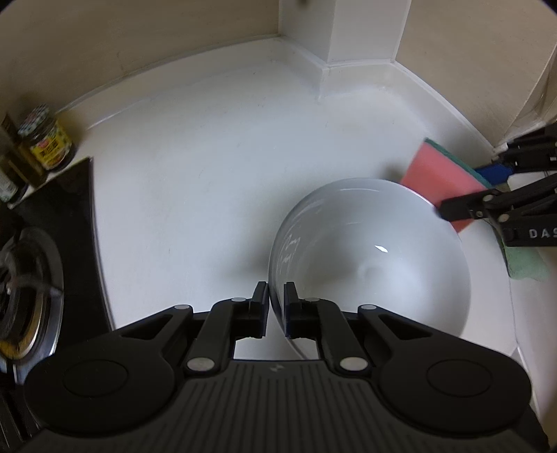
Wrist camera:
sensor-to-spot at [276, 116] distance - 0.349 meters.
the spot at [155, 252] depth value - 0.248 meters.
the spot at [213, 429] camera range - 0.040 meters.
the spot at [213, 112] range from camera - 0.352 meters.
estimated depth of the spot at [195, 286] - 0.233 meters.
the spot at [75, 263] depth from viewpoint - 0.230 meters.
